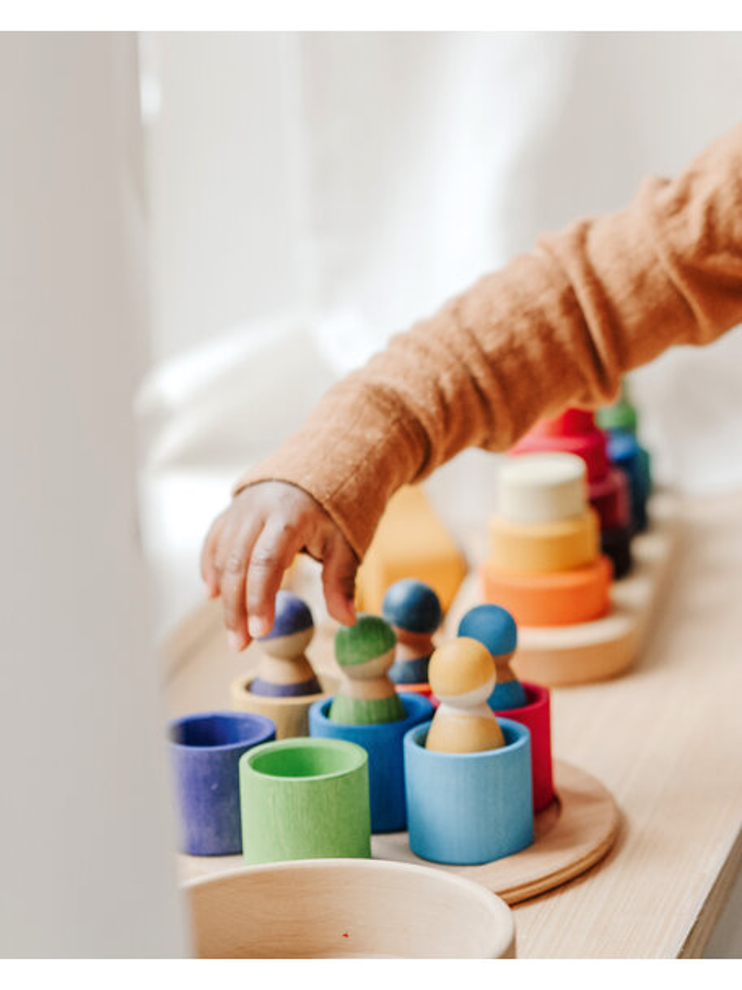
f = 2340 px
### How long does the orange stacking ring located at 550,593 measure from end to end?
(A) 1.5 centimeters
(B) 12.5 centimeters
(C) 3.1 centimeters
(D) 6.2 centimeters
D

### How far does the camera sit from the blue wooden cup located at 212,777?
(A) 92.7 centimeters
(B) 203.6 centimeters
A

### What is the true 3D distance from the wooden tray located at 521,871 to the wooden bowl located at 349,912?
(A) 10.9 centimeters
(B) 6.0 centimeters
A

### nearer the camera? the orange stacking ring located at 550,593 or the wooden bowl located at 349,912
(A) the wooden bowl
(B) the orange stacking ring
A

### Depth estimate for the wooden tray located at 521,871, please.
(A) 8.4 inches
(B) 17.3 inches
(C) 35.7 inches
C

